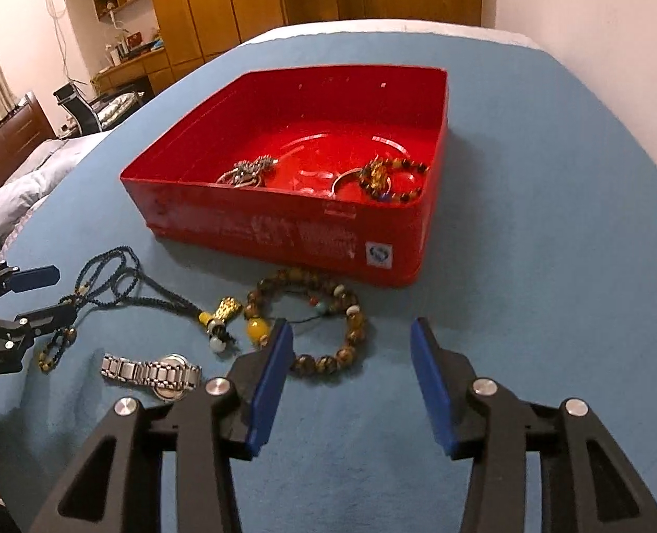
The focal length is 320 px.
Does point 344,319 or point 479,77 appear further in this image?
point 479,77

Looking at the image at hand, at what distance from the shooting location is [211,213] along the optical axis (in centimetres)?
20.8

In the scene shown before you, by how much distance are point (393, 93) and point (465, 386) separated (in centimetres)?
32.2

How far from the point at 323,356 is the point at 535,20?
1.31 m

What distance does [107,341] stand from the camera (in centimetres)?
20.2

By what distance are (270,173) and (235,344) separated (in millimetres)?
177

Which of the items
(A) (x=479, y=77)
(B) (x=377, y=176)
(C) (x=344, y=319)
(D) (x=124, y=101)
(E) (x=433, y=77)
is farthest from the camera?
(D) (x=124, y=101)

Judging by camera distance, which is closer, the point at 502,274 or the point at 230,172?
the point at 502,274

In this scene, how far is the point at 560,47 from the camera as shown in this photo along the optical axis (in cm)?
58.3

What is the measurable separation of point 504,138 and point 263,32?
2.15 meters

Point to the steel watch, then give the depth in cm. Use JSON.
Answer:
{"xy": [152, 371], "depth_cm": 17.6}

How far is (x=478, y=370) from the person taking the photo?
15.6 cm

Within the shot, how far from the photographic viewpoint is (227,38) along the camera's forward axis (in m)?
1.80

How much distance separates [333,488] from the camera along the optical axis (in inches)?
5.12

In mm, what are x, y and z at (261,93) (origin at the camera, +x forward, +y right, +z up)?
(359, -89, 218)

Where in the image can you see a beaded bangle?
[392,179]

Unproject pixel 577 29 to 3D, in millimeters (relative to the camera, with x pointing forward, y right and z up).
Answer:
(448, 628, 601)

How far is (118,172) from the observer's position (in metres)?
0.38

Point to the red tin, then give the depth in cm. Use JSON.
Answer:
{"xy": [297, 231], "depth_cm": 18.9}

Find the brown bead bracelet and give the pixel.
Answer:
(344, 324)

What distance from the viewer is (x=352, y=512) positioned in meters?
0.12
